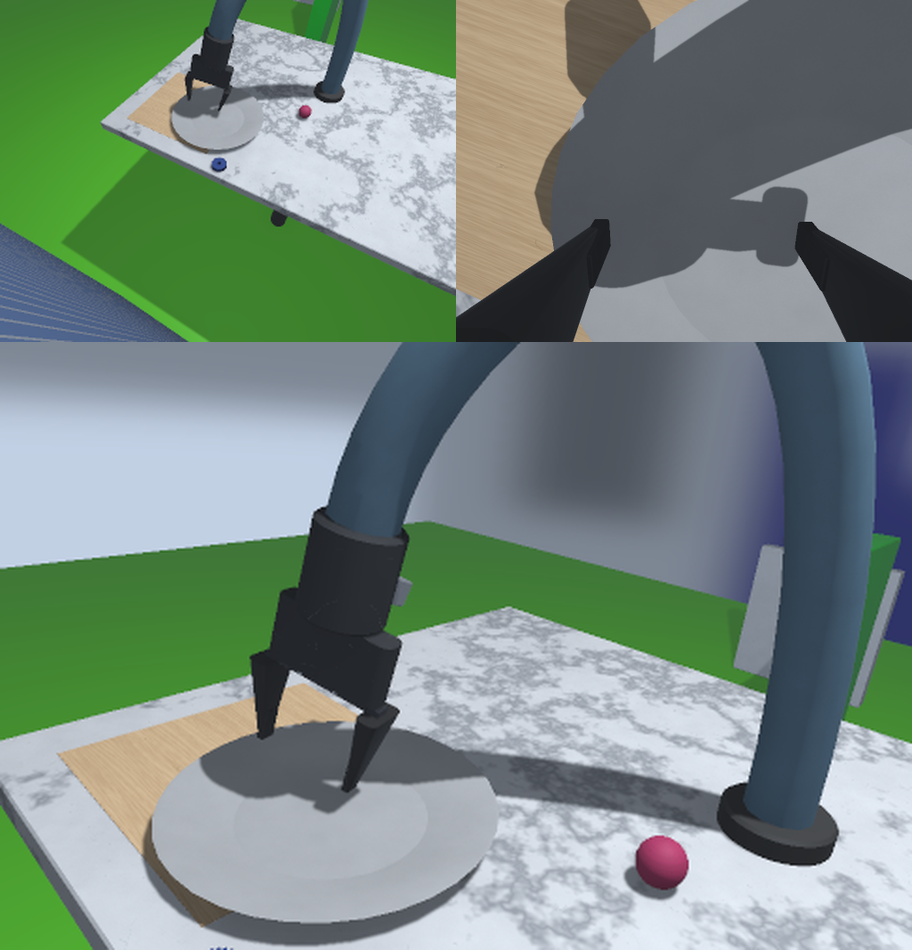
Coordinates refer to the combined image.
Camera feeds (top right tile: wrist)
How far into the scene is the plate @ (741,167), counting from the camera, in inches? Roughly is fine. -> 6
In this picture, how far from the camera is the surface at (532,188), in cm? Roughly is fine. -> 19
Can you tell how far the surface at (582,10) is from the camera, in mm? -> 148
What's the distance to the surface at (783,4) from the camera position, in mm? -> 115
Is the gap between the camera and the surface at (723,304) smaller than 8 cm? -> No
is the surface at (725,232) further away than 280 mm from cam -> No
